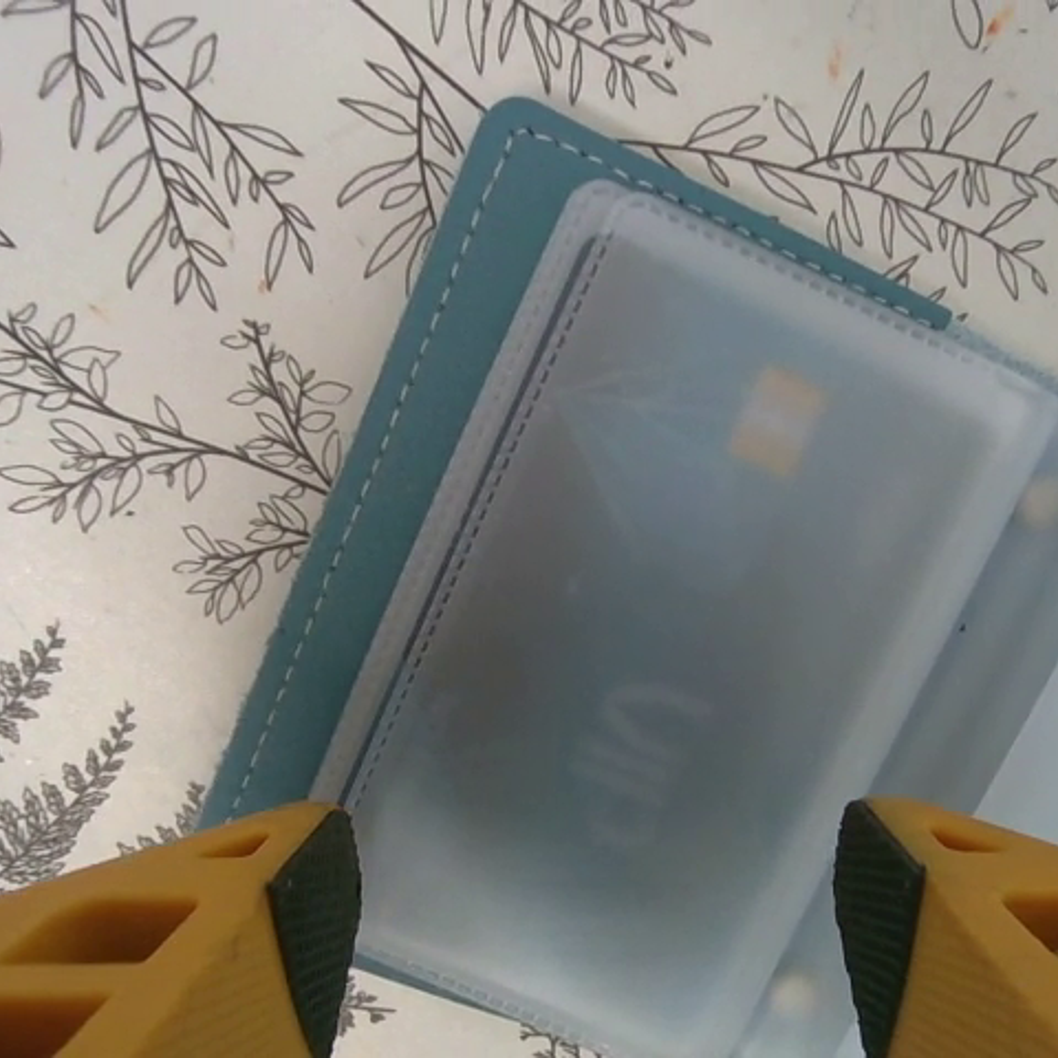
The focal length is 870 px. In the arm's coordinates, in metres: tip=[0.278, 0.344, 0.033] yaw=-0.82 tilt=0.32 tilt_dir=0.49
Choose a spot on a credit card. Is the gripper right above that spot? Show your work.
Credit card: pixel (679, 640)
Spot straight below the gripper: (589, 792)
Offset right in the image ~ 0.011 m
Offset up in the image ~ 0.019 m
Image right, in the arm's axes = (cos(yaw), sin(yaw)) = (cos(-0.82), sin(-0.82)) = (0.682, -0.731)
Image up, in the arm's axes = (-sin(yaw), cos(yaw)) = (0.731, 0.682)
Move = offset right * image right + offset up * image up = 0.011 * (0.682, -0.731) + 0.019 * (0.731, 0.682) = (0.021, 0.005) m
New position = tip + move = (0.278, 0.344) + (0.021, 0.005) = (0.299, 0.349) m
Length of the move = sqrt(0.021**2 + 0.005**2) = 0.022 m
Lined up (within 0.02 m)? 0.022 >= 0.02, so no
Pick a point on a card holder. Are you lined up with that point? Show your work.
Card holder: pixel (437, 373)
Spot straight below the gripper: (589, 792)
Offset right in the image ~ -0.017 m
Offset up in the image ~ 0.051 m
Image right, in the arm's axes = (cos(yaw), sin(yaw)) = (cos(-0.82), sin(-0.82)) = (0.682, -0.731)
Image up, in the arm's axes = (-sin(yaw), cos(yaw)) = (0.731, 0.682)
Move = offset right * image right + offset up * image up = -0.017 * (0.682, -0.731) + 0.051 * (0.731, 0.682) = (0.026, 0.047) m
New position = tip + move = (0.278, 0.344) + (0.026, 0.047) = (0.304, 0.391) m
Length of the move = sqrt(0.026**2 + 0.047**2) = 0.054 m
Lined up (within 0.02 m)? 0.054 >= 0.02, so no
